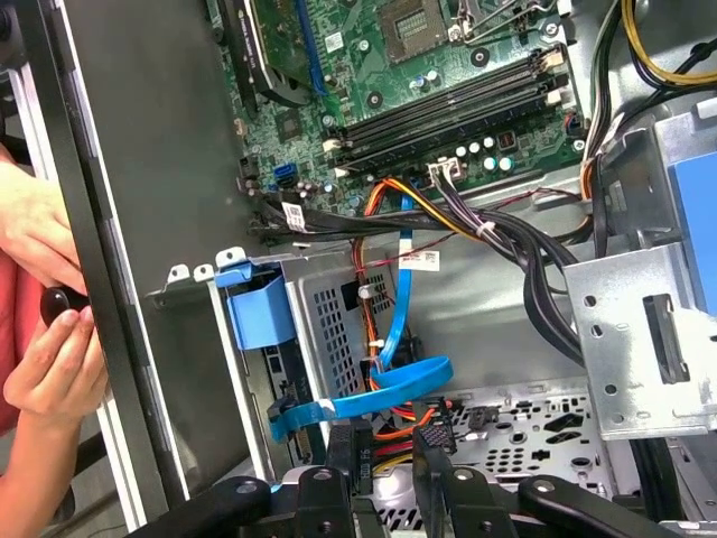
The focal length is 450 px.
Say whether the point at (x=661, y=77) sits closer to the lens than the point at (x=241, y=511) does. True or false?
false
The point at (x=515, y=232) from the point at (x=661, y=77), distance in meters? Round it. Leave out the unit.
0.11
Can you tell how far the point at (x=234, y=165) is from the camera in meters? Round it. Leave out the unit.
0.35
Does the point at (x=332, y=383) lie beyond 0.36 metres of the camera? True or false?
false
